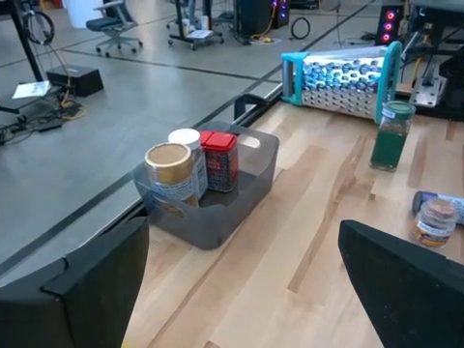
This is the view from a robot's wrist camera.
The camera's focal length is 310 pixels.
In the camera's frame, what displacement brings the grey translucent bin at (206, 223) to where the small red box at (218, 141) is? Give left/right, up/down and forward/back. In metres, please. 0.014m right, 0.099m up, 0.072m forward
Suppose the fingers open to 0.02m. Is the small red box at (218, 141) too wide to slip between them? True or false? true
